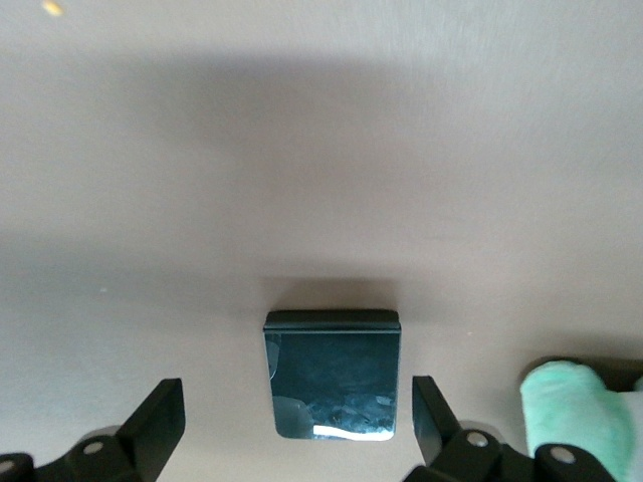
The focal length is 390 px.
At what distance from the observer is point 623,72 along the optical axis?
6.09 inches

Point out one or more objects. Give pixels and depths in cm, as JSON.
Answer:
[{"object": "black phone", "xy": [332, 374], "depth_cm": 21.2}]

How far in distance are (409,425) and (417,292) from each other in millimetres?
98

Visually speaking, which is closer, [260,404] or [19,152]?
[19,152]

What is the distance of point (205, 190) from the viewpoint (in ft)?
0.608

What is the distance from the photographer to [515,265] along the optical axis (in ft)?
0.630

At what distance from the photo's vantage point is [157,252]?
20.1cm

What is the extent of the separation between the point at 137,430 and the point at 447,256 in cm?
14.9

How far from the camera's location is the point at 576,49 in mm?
152

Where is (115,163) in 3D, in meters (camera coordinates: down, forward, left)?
(-0.037, 0.182, 0.098)

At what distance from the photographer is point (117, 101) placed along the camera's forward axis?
0.559 ft

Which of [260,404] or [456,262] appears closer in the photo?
[456,262]

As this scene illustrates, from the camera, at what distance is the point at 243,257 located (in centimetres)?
20.0

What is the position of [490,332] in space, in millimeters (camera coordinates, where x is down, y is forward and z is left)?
(49, 210, -90)

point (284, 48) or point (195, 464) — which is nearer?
point (284, 48)

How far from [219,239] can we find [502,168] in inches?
5.44

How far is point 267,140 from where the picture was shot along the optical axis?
174mm

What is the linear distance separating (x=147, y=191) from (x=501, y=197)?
0.168 meters
